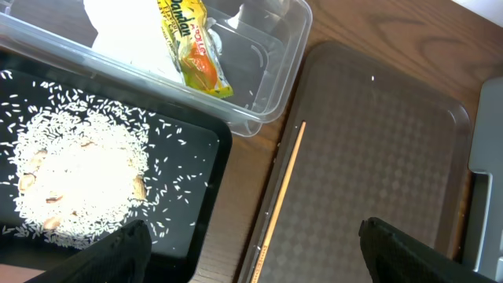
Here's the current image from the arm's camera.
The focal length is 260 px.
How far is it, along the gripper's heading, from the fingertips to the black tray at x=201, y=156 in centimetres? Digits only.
20.2
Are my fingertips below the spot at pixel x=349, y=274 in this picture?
no
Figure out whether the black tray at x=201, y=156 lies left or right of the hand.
left
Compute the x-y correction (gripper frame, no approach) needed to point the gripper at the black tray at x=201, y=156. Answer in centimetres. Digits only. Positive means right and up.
-6.3, -8.2
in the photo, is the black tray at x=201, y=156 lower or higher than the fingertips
higher
